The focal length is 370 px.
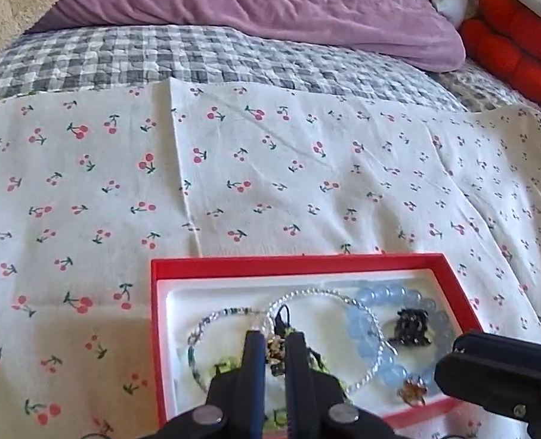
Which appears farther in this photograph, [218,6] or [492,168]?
[218,6]

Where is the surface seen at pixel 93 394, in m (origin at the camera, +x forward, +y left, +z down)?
(0.158, 0.092, 0.088)

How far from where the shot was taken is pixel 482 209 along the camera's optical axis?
335mm

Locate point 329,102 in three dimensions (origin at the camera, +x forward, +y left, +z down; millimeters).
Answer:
(364, -60, -122)

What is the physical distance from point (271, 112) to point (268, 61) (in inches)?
4.66

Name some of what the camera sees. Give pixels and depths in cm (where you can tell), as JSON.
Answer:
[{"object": "black charm", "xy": [414, 327], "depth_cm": 18.4}, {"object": "cherry-print sheet", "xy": [50, 211], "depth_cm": 22.7}, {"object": "red jewelry box", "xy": [458, 294], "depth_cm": 20.0}, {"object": "thin clear bead strand", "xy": [315, 291]}, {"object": "small dark earring", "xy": [275, 349]}, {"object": "pale blue bead bracelet", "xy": [363, 336]}]

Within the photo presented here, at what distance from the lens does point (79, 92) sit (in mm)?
271

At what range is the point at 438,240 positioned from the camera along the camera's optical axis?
0.937 feet

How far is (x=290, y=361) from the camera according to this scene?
0.10 meters

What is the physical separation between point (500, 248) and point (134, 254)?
1.065 feet

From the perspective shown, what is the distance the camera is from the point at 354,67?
0.46m

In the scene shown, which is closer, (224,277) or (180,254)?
(224,277)

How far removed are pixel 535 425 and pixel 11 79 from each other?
1.456 feet

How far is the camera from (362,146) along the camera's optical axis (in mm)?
351

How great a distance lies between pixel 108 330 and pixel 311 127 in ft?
0.81

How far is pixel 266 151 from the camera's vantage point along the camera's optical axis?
310 millimetres

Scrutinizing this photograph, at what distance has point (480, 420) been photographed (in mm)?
181

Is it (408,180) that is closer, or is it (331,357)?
(331,357)
